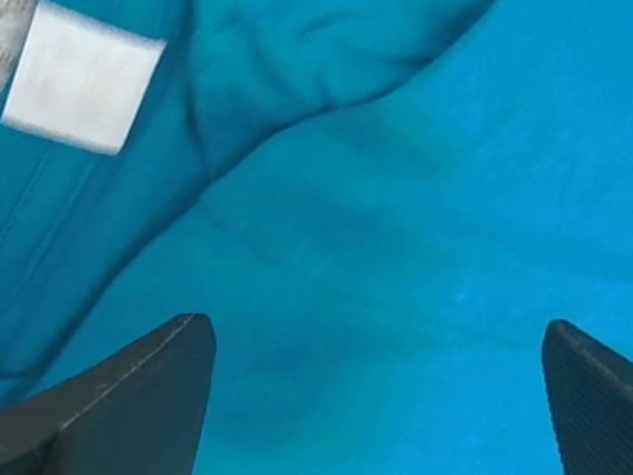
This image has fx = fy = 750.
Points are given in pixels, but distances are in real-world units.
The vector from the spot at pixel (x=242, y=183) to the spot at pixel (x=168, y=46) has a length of 32 millimetres.
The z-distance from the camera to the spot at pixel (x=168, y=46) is 155 millimetres.
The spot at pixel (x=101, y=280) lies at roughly 173 millimetres from the camera.
